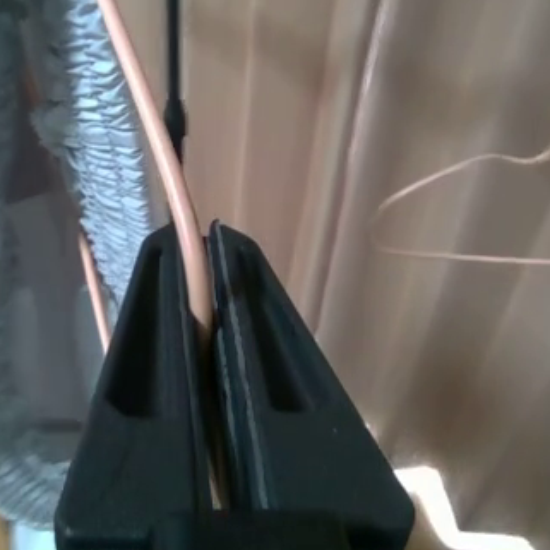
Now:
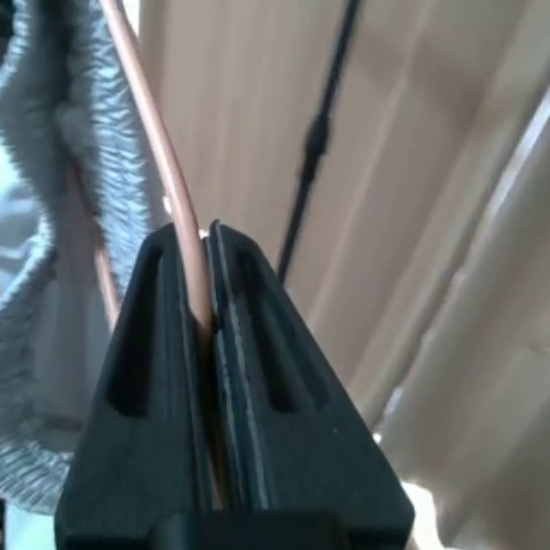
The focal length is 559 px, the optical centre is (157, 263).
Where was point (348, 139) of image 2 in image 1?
[211, 116]
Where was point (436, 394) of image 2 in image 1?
[347, 336]
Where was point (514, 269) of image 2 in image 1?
[384, 205]
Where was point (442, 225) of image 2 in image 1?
[313, 178]
